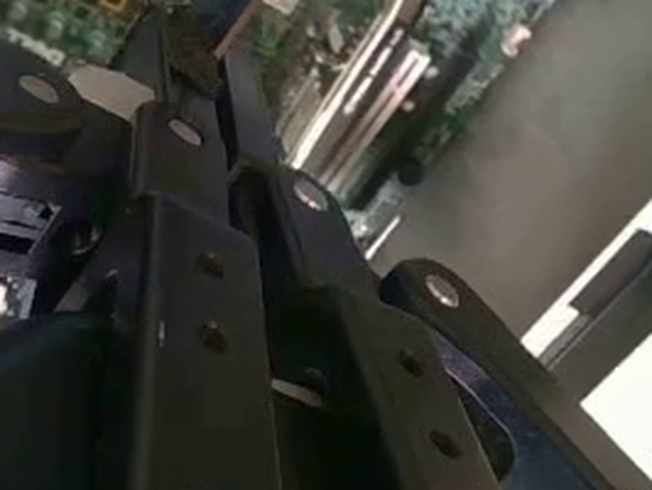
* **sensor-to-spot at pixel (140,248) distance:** 9.1 centimeters.
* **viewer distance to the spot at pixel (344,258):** 11.8 centimeters.
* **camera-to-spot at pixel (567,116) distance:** 38.0 centimeters.
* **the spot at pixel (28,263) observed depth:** 10.8 centimeters.
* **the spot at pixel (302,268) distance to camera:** 11.1 centimeters.
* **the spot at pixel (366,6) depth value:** 34.0 centimeters.
